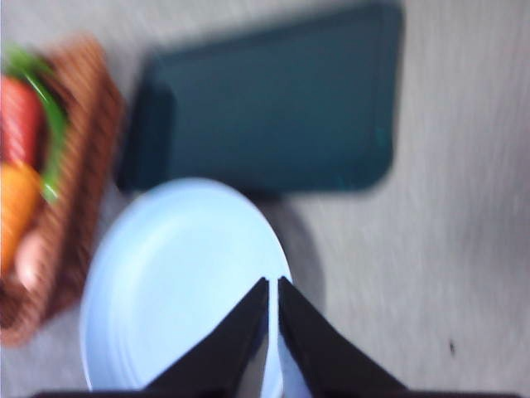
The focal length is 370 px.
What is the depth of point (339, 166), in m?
0.26
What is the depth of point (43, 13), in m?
0.57
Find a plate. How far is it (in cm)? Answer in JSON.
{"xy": [185, 252], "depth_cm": 30.7}
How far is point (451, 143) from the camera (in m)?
0.23
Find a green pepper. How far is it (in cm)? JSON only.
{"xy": [25, 65], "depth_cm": 39.8}
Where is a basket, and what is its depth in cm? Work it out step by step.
Position in the image: (85, 152)
Edges: (35, 330), (93, 38)
Span in pixels = √((93 - 35)² + (330 - 38)²) = 298 px
Physical span ≈ 26.6 cm
Distance = focal length · physical span / span in pixels = 370 · 26.6 / 298 = 33.0 cm
